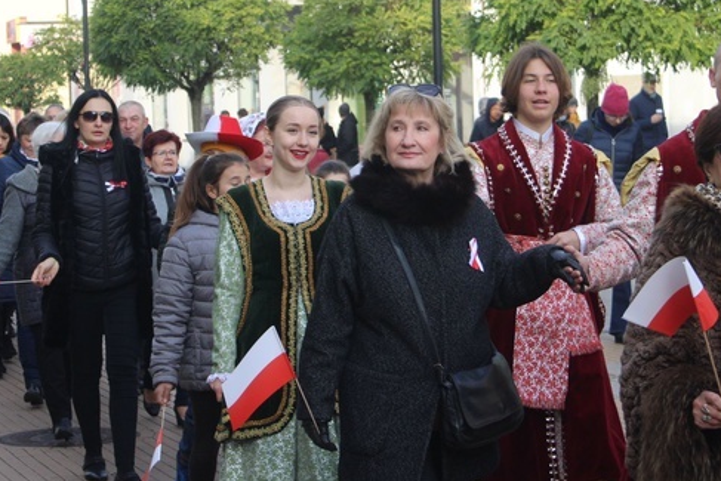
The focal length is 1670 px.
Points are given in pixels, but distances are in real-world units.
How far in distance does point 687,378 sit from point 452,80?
77.6 ft

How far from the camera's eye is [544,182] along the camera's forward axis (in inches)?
241

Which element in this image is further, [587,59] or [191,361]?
[587,59]

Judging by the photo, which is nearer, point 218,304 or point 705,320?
point 705,320

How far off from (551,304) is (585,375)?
0.93ft

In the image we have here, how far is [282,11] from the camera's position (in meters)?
34.6

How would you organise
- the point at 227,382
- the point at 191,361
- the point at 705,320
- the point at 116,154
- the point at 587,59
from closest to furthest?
the point at 705,320 → the point at 227,382 → the point at 191,361 → the point at 116,154 → the point at 587,59

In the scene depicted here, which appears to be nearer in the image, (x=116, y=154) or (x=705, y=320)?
(x=705, y=320)

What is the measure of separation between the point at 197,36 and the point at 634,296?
2920 centimetres

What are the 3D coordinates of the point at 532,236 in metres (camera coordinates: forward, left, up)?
(6.12, -0.63, 0.02)

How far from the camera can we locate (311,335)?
5.16m

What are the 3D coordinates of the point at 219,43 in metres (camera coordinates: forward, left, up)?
(33.86, 2.84, 3.98)

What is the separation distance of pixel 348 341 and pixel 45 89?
49.9 m

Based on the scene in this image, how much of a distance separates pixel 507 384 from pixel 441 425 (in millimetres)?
246

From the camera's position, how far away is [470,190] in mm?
5326

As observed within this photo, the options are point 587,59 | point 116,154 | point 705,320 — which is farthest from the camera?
point 587,59

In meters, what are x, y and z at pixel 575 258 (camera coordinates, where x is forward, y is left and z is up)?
(5.06, -0.65, -0.05)

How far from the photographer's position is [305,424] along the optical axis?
17.3 ft

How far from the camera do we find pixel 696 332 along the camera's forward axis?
15.1 ft

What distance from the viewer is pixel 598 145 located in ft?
48.6

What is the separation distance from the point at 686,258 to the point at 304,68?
23.4 meters

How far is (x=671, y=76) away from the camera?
89.4 feet

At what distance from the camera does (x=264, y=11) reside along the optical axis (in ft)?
111
